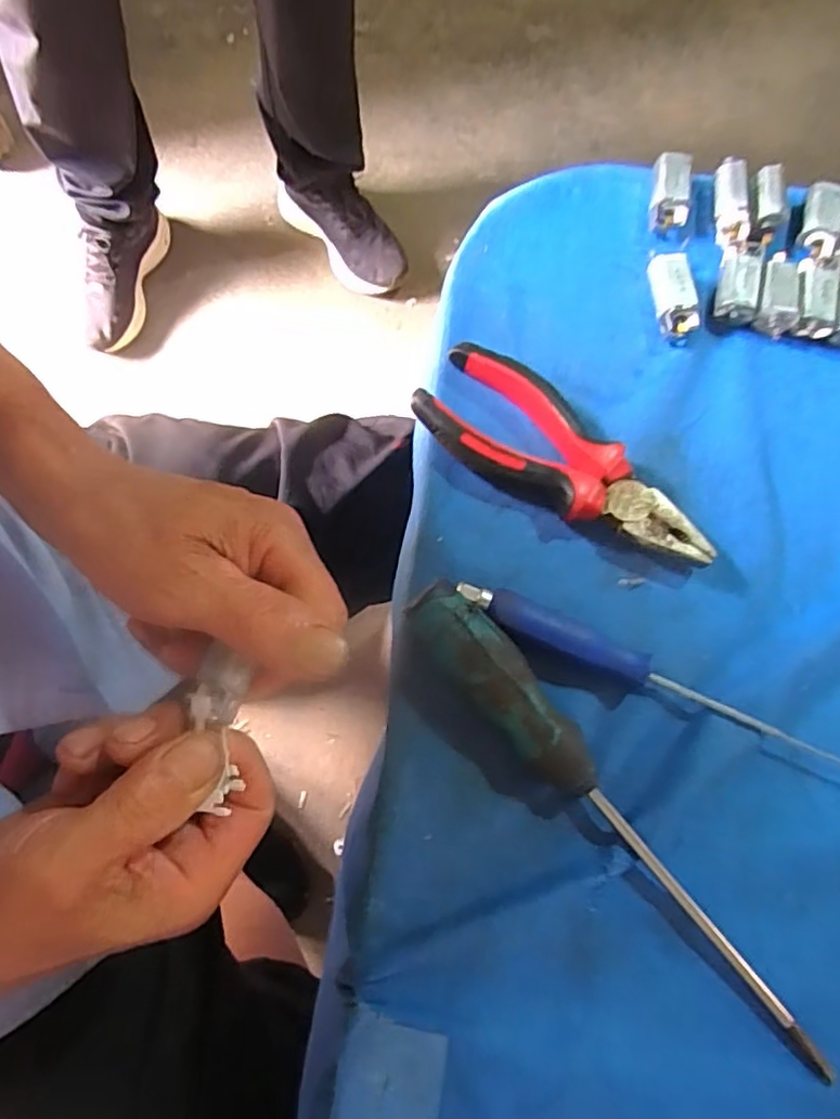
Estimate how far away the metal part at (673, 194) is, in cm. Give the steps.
Edges: (675, 152), (666, 236)
Real span across the view ~ 4.7 cm
Span in the image = sqrt((675 - 666)**2 + (236 - 152)**2) = 84 px
Focal length ~ 660 px
Distance from the camera = focal length * real span / span in the image = 660 * 4.7 / 84 = 36.9 cm
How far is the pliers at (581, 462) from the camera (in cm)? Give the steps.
Edges: (448, 352), (705, 566)
Real span across the view ~ 16.3 cm
Span in the image = sqrt((705 - 448)**2 + (566 - 352)**2) = 334 px
Distance from the camera = focal length * real span / span in the image = 660 * 16.3 / 334 = 32.2 cm
